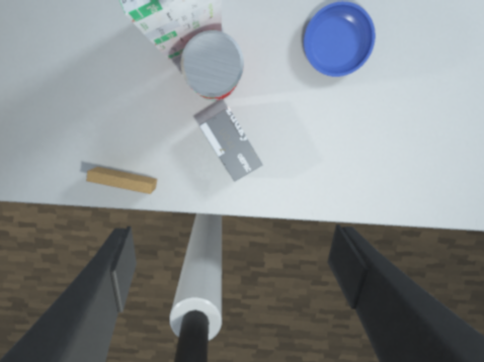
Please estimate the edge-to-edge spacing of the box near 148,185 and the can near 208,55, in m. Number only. 0.147
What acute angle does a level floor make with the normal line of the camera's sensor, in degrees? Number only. 77
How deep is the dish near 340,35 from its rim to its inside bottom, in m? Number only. 0.014
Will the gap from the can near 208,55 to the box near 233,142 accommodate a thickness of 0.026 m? no
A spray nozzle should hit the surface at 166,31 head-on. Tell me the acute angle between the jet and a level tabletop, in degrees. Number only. 0
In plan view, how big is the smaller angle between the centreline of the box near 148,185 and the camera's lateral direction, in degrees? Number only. 13
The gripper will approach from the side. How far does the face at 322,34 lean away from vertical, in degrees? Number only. 90
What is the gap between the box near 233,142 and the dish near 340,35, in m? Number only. 0.131
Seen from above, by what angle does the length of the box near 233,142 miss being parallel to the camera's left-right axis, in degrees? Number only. 59
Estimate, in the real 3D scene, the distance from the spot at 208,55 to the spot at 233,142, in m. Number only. 0.132
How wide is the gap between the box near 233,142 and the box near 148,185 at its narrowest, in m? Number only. 0.106
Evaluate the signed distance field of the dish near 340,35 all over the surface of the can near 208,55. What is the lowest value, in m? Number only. 0.096
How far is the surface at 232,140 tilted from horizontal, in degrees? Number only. 0
